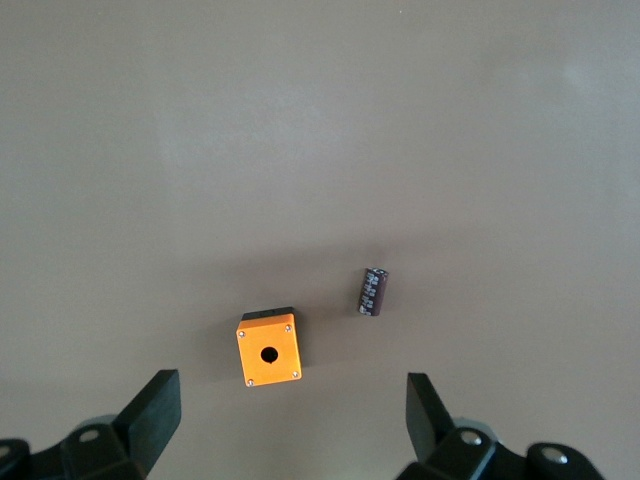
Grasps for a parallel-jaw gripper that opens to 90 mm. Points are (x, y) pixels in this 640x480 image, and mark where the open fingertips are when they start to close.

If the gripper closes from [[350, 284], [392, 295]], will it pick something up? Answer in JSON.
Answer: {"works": true}

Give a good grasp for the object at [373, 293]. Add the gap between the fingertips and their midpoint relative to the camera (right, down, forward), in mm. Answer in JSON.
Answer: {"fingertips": [[354, 287], [388, 293]], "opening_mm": 49, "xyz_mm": [69, 68, 542]}

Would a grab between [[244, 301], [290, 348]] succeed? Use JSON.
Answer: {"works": false, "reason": "finger_hits_object"}

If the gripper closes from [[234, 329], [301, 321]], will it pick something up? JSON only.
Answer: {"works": true}

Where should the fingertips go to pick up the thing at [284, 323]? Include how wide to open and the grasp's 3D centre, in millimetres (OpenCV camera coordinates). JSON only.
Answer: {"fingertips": [[237, 349], [304, 339]], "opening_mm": 90, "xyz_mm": [-69, 138, 517]}

